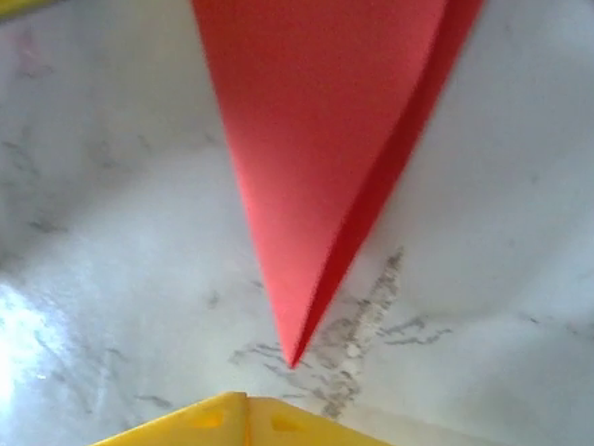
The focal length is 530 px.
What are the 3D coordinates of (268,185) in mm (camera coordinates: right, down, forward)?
(-5, -7, 96)

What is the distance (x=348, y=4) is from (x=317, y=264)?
0.140 ft

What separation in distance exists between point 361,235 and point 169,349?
0.179 feet

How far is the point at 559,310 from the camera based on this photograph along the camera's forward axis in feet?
0.255

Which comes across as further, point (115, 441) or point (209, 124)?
point (209, 124)

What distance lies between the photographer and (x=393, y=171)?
0.086 m

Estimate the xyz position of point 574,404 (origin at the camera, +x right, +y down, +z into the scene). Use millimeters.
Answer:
(39, 26, 78)

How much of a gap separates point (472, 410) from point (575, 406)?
14 millimetres

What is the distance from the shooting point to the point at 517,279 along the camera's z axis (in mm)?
80

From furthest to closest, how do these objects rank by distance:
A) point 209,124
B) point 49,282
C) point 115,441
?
point 49,282, point 209,124, point 115,441

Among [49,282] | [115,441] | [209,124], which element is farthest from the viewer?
[49,282]

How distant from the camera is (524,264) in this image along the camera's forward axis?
0.079 meters

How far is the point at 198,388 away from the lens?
0.374ft

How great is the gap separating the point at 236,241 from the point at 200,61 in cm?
3.6

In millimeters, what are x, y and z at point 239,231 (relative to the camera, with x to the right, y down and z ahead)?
(-11, 2, 103)

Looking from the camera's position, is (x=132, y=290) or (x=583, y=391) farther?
(x=132, y=290)

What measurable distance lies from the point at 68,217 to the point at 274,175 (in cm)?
6.3

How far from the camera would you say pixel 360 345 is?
0.307ft

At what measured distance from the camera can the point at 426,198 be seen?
0.279 feet

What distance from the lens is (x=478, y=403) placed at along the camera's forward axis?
0.279 ft

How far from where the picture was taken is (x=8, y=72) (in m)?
0.134

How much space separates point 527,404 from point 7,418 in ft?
0.484
